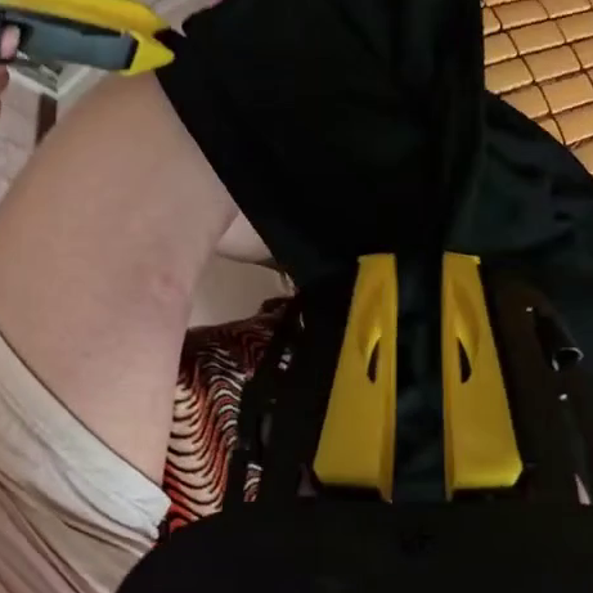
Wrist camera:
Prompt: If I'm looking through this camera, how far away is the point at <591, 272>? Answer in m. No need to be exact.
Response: Around 0.15 m

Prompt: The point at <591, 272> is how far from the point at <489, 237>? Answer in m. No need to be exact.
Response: Around 0.06 m

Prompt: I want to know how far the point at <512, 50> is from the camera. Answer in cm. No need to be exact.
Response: Around 17 cm

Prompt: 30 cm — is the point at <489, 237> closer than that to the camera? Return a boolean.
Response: True

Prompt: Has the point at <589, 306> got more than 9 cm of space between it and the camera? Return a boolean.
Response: True

